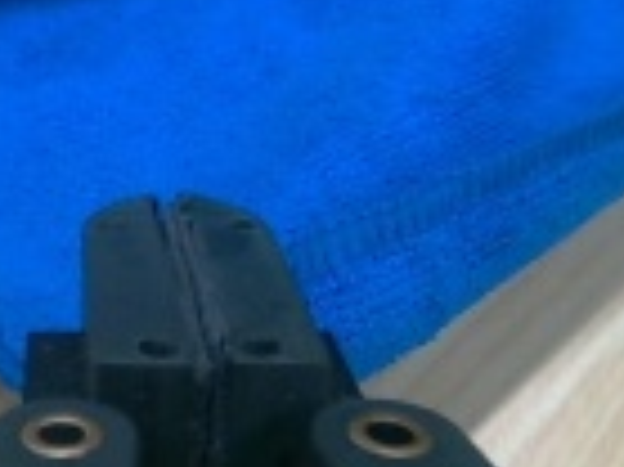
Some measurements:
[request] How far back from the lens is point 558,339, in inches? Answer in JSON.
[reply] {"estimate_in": 7.9}
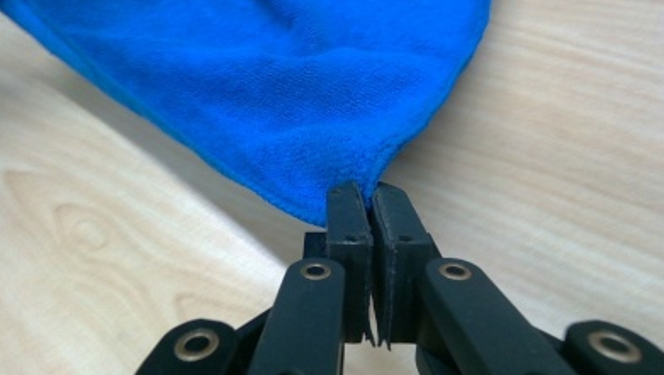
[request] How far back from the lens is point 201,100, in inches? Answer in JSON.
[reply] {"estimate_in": 7.9}
